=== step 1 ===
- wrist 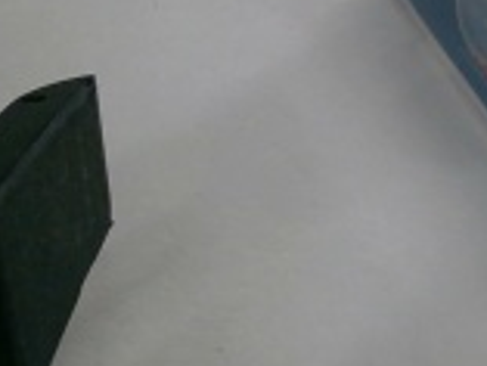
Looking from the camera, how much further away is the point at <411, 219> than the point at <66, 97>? about 7.1 centimetres
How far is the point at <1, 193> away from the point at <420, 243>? about 11.6 centimetres
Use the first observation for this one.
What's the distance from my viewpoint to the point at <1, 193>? about 7.4 centimetres
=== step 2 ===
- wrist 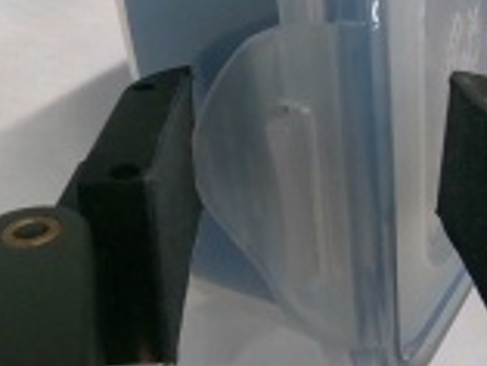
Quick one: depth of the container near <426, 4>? about 11.4 centimetres
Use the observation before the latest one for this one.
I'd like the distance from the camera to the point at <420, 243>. about 16.6 centimetres
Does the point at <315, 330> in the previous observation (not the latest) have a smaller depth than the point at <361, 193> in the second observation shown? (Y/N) N
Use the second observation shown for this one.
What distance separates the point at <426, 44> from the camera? about 11.7 centimetres
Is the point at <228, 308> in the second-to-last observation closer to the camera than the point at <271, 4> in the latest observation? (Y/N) N
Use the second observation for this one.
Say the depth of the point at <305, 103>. about 10.2 centimetres
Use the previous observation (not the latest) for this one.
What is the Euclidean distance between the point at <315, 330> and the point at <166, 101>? about 6.3 centimetres
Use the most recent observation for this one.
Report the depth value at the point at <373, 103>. about 9.9 centimetres
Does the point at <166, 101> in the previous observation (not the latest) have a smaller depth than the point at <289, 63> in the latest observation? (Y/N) N
